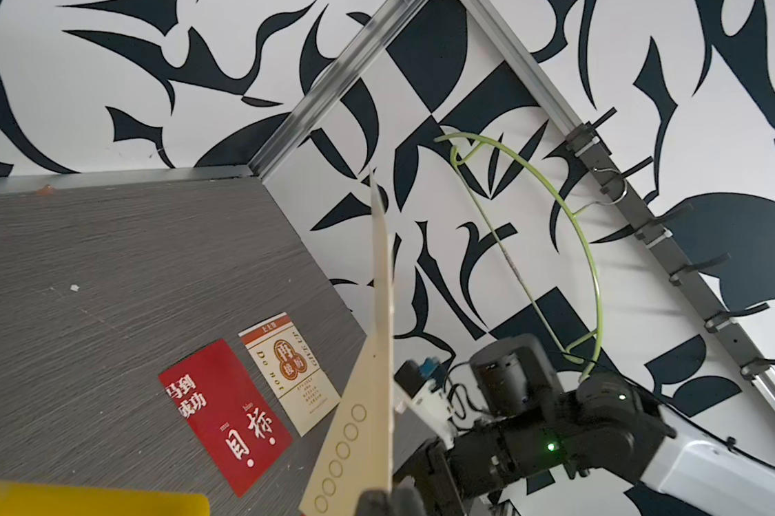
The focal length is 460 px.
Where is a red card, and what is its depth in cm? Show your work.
Pixel: (236, 425)
Edges: (189, 357), (266, 468)
Apparent size = sqrt((266 - 189)^2 + (468 - 357)^2) = 135 px
Actual size ≈ 14.3 cm
Depth = focal length * actual size / apparent size = 460 * 14.3 / 135 = 48.7 cm
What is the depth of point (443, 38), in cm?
73.8
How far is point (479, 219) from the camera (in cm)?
77.6
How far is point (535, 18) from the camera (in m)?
0.671
